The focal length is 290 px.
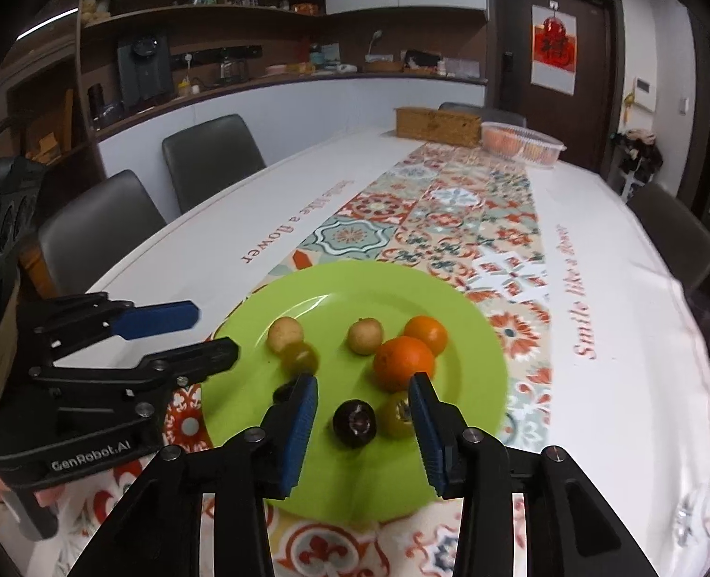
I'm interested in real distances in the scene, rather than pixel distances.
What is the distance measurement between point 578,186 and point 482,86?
3.885 feet

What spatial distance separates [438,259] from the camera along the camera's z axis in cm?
30.6

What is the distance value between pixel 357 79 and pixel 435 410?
78.00 inches

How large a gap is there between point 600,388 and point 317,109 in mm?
1678

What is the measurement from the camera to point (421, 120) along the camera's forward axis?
0.742 meters

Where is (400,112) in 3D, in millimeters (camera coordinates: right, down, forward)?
(134, -533, 758)

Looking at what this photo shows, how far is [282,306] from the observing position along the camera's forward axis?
24.1 centimetres

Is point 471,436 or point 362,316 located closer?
point 471,436

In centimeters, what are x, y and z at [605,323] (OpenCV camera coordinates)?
(25.9, 3.3, 21.7)

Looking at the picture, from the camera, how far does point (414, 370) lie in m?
0.161

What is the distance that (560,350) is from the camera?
0.202 m

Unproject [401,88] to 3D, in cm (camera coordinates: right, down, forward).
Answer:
(27.4, -122.3, 145.5)

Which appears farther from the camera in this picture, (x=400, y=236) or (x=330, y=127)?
(x=330, y=127)

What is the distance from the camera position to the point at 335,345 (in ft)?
0.717

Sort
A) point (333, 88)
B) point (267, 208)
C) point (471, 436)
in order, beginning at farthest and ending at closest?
point (333, 88) > point (267, 208) > point (471, 436)

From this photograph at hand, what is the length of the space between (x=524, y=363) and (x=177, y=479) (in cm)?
23.3

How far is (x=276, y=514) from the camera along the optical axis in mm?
127

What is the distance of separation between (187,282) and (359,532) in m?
0.307

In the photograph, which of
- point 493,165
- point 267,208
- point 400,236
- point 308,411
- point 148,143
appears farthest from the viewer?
point 148,143

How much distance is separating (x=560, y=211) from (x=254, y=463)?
55.6 centimetres

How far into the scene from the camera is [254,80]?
4.084ft

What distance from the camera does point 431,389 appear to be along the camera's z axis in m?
0.098

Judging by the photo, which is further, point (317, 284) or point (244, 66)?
point (244, 66)
